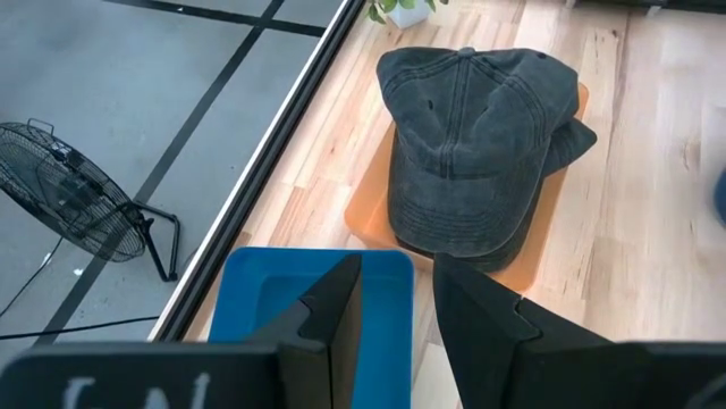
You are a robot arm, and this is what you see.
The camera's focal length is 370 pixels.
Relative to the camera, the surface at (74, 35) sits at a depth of 2215 mm.
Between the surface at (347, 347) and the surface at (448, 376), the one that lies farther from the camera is the surface at (448, 376).
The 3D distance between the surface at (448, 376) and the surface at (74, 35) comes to 2896 mm.
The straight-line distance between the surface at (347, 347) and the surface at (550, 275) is 370 mm.
